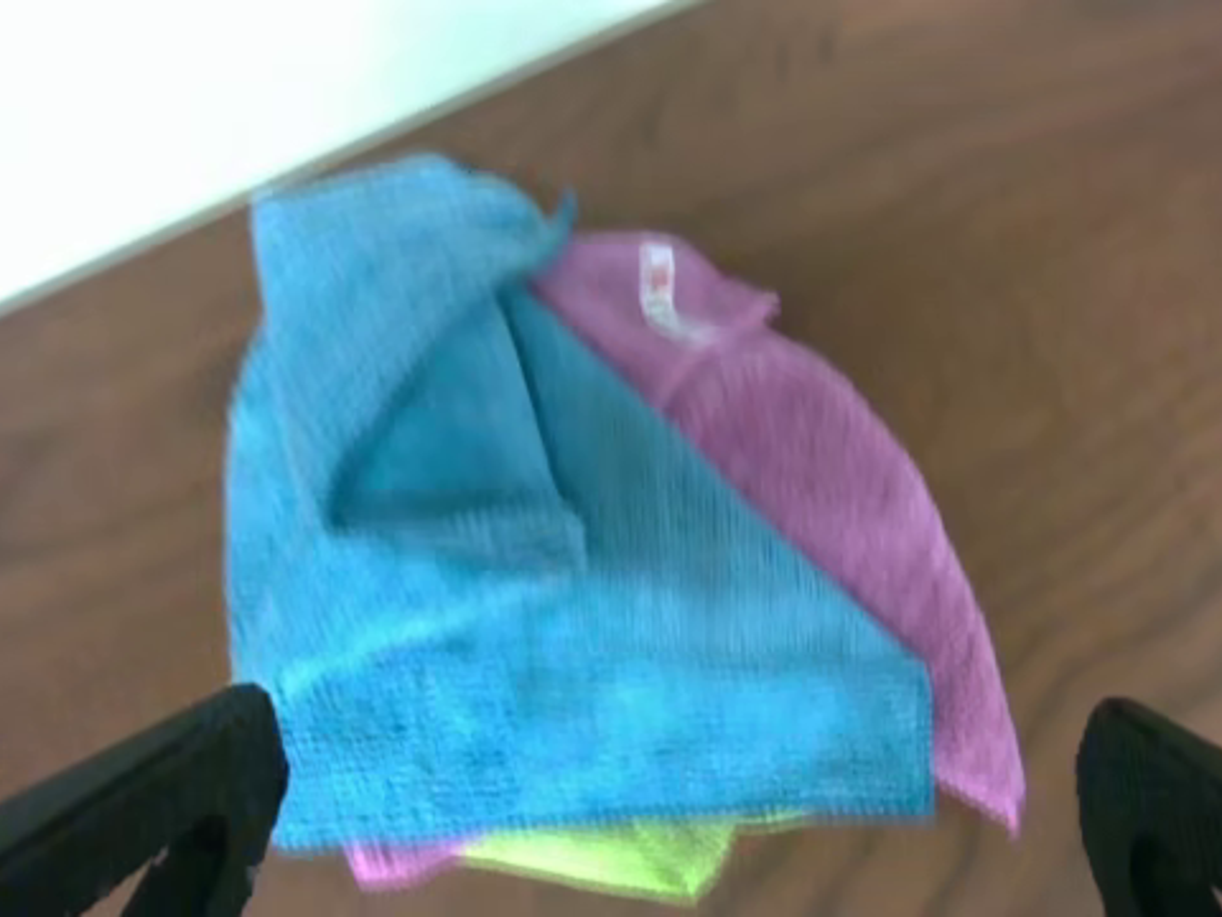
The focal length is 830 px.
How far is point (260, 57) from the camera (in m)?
0.30
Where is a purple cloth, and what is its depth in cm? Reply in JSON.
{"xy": [846, 485], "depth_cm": 22.9}
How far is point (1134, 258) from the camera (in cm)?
30.0
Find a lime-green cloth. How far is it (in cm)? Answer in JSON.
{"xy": [604, 862], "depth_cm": 22.9}
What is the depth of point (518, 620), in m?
0.22
